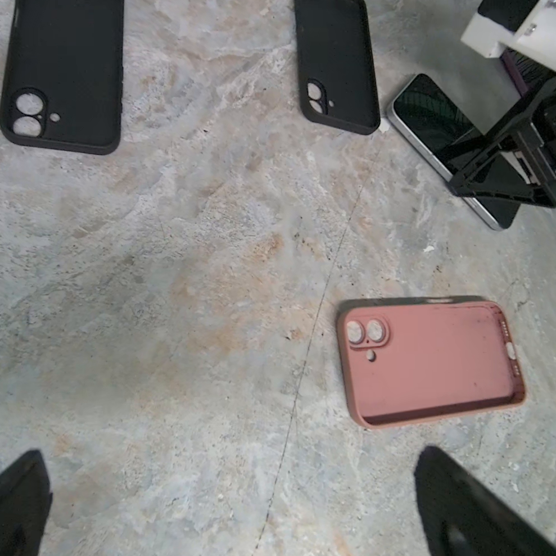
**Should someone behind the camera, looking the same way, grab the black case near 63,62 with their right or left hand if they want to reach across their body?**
Right

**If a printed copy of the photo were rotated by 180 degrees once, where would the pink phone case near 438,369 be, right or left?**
Left

